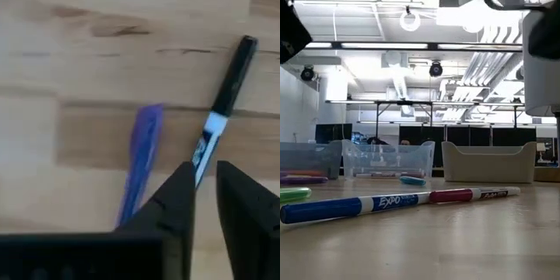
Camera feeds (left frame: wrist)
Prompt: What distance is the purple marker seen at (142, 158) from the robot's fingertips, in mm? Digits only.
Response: 66

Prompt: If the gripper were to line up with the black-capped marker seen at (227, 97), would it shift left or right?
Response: right

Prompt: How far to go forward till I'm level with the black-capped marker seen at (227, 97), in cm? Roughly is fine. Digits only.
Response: 6

